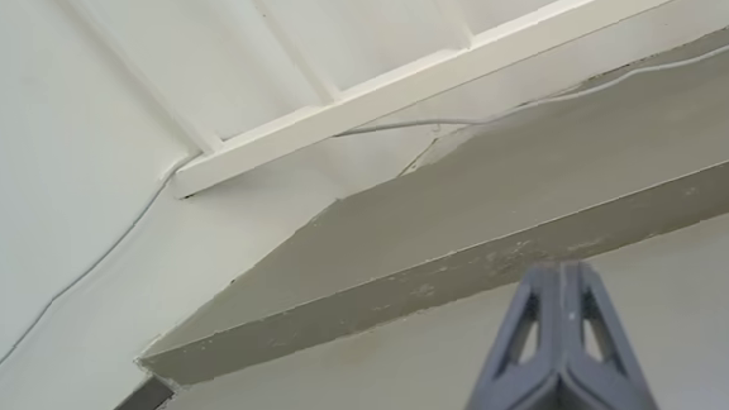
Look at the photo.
pixel (306, 133) or pixel (554, 236) nearer to camera

Pixel (554, 236)

Taking depth into account, what's the distance between pixel (554, 236) and pixel (382, 223)?

0.281 meters

how far away is pixel (267, 358) from the camera in this shot

0.937 meters

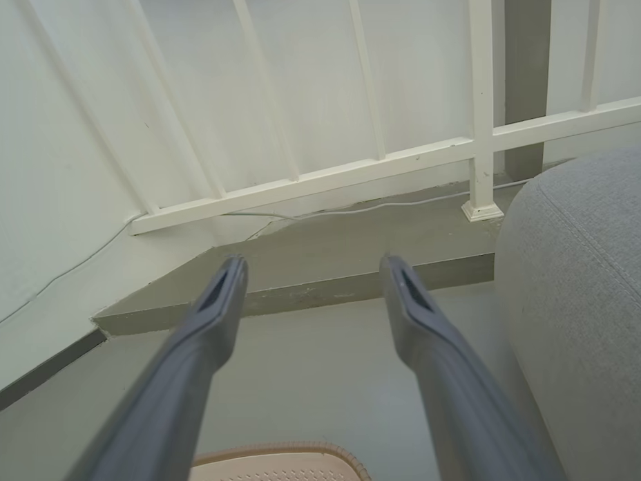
pixel (367, 266) or pixel (594, 312) nearer to camera

Pixel (594, 312)

Taking depth into account, what's the distance between pixel (91, 153) and pixel (635, 313)?

0.933 meters

how far away is pixel (91, 153) from the camera in this shot

0.741 meters

